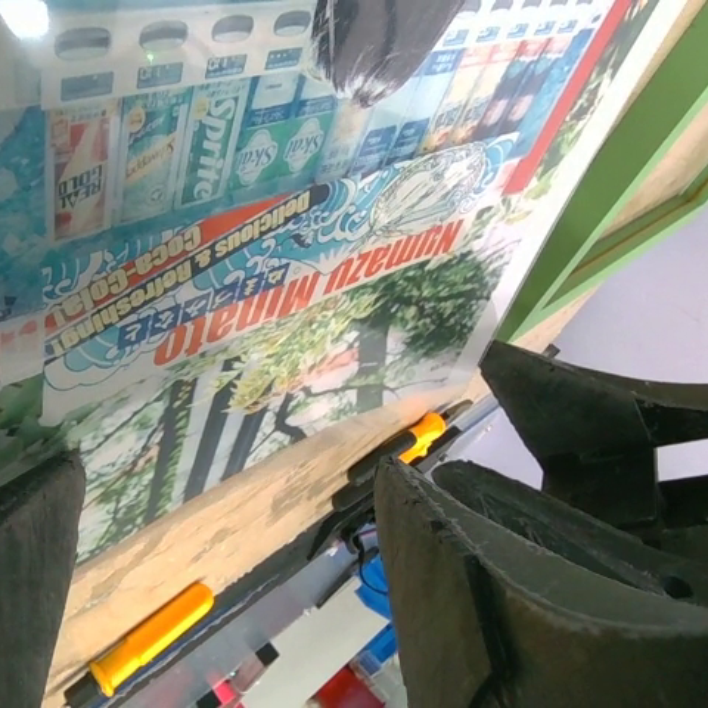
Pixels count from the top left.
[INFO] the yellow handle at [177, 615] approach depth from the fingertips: 0.041m
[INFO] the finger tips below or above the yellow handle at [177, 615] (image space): above
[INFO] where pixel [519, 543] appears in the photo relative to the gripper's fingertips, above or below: below
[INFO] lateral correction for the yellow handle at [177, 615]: left
